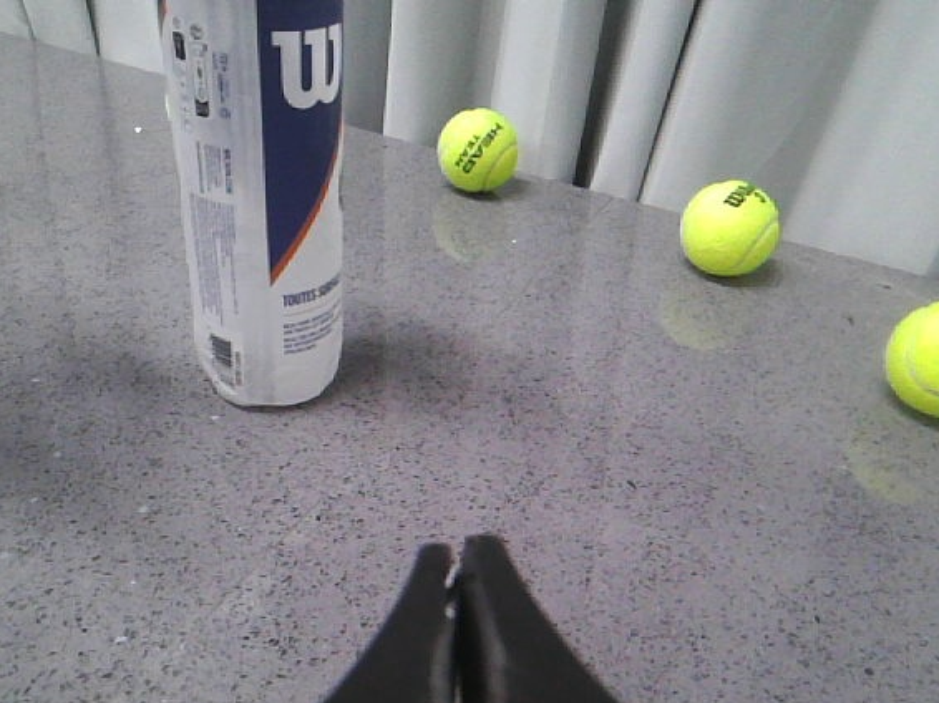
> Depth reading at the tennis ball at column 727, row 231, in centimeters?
~56.4 centimetres
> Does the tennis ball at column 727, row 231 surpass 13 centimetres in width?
no
